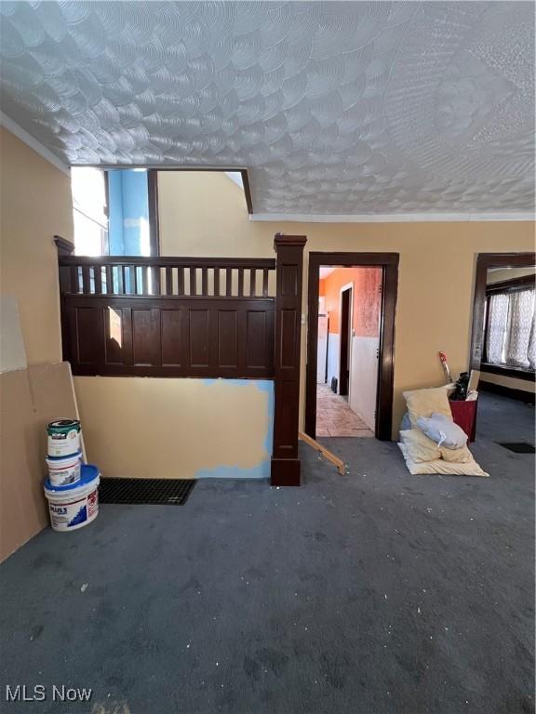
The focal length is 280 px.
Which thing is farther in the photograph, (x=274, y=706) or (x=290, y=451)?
(x=290, y=451)

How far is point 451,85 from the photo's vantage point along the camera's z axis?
1.35m

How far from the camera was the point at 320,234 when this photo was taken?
9.66 feet

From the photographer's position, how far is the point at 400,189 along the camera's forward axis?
7.80 ft

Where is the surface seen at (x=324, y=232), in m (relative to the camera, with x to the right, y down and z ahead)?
(0.60, -1.32, 2.94)

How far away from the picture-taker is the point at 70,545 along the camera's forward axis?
1577 millimetres

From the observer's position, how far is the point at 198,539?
1613mm

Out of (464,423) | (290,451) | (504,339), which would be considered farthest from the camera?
(504,339)

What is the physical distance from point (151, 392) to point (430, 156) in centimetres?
268

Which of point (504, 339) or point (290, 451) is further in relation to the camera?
point (504, 339)

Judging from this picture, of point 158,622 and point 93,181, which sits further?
point 93,181

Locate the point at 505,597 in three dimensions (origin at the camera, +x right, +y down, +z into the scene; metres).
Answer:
(1.11, 1.13, 1.29)

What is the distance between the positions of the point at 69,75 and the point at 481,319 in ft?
12.5

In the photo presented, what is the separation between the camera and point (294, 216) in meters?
2.90

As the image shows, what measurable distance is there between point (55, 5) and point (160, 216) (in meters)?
2.08

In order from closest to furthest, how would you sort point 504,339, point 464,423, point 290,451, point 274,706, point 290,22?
point 274,706 → point 290,22 → point 290,451 → point 464,423 → point 504,339

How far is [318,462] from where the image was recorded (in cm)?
258

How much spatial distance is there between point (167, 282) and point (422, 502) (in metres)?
2.54

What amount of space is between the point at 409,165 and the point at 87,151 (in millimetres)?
2318

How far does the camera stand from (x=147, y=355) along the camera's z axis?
88.1 inches

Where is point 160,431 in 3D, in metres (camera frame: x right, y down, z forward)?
(-0.87, 0.61, 2.23)

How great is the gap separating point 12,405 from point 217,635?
1641mm

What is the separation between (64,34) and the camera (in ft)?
3.81
